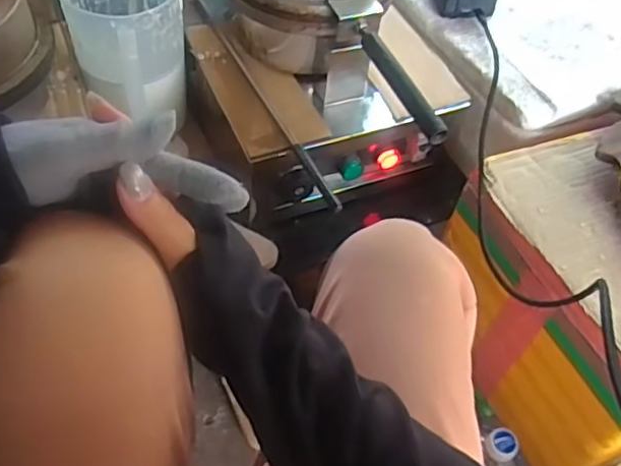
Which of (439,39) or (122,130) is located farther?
(439,39)

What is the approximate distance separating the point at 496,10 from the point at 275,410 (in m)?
0.688

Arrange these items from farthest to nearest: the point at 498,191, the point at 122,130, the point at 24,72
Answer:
the point at 498,191 > the point at 24,72 > the point at 122,130

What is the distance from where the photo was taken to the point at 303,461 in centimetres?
32.5

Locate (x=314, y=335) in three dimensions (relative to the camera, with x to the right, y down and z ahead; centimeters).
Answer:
(0.2, 5.5, 35.0)

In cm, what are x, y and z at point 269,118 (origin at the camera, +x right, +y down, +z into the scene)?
(-4.4, -12.4, 68.3)

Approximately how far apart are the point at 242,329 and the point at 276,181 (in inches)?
15.84

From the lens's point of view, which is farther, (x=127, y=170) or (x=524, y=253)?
(x=524, y=253)

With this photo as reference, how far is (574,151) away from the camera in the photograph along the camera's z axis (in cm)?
68.7

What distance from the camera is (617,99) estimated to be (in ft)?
2.356

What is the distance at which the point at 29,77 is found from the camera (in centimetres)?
58.5

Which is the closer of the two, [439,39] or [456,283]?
[456,283]

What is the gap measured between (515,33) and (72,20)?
0.531 meters

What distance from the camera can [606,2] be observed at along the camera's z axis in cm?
84.7

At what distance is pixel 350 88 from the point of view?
70.0 cm

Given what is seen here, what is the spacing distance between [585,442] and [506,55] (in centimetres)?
43.8

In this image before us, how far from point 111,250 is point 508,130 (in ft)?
1.799

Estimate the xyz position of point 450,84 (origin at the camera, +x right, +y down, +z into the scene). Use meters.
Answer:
(0.162, -0.172, 0.734)

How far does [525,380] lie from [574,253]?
0.155 m

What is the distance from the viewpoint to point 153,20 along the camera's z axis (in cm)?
65.9

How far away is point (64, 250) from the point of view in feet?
0.941

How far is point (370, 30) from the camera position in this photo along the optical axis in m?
0.643

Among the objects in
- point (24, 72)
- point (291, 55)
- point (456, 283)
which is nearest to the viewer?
point (456, 283)
